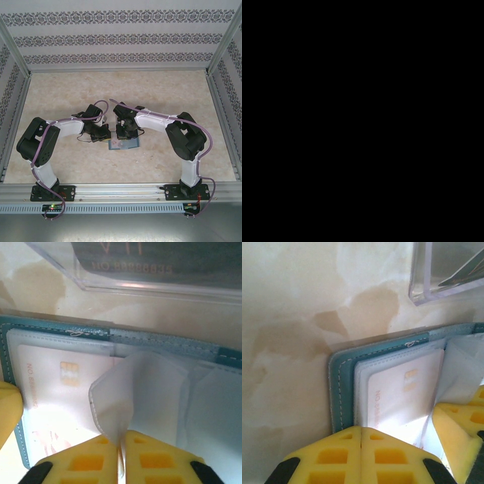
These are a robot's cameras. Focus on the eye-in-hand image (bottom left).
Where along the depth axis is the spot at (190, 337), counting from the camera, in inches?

Approximately 3.0 inches.

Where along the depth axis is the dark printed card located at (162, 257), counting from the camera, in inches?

Approximately 2.7 inches.

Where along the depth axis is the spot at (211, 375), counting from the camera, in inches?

Approximately 3.1 inches.

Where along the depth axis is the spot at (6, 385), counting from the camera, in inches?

Approximately 3.9 inches.

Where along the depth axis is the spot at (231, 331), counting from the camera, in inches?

Approximately 2.8 inches.

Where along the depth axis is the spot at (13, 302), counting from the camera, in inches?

Approximately 3.6 inches.

